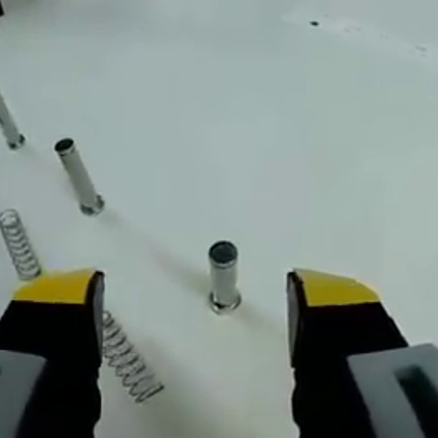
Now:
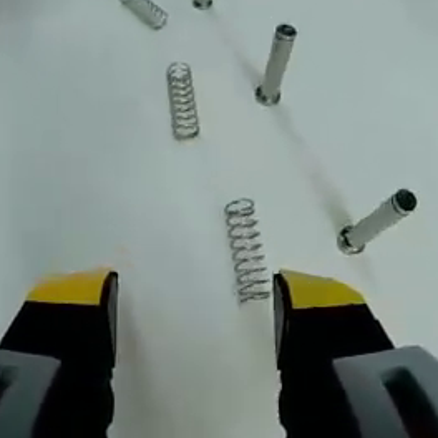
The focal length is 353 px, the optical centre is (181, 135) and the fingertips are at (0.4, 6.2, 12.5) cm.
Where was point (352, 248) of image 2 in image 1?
[228, 305]
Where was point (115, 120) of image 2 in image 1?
out of view
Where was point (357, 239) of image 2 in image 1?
[227, 297]
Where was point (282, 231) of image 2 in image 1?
[153, 320]
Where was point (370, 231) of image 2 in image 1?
[229, 287]
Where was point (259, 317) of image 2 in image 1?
[160, 409]
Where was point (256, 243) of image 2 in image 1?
[125, 347]
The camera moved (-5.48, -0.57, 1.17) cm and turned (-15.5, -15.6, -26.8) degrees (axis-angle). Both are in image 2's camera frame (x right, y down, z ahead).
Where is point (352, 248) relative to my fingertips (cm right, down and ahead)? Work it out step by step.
In image 1: (228, 305)
Lens distortion: too large to triangulate
Estimated depth: about 16.2 cm
Right of the camera: about 9.0 cm
Down from the camera: about 5.9 cm
From the fingertips = (right, down, depth) - fingertips = (9.0, 5.9, 16.2) - (0.4, 6.2, 12.5) = (8.6, -0.3, 3.7) cm
If I closed now, would that point be between the fingertips? no
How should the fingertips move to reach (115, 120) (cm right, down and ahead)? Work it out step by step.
In image 1: out of view, so can't triangulate
Estimated depth: about 21.3 cm
Right of the camera = (x - centre x) * depth / focal length = (115 - 181) * 21.3 / 353 = -4.0 cm
Down from the camera = (y - centre y) * depth / focal length = (120 - 135) * 21.3 / 353 = -0.9 cm
From the fingertips = (right, down, depth) - fingertips = (-4.0, -0.9, 21.3) - (0.4, 6.2, 12.5) = (-4.4, -7.1, 8.8) cm
If I closed now, would that point be between the fingertips? no
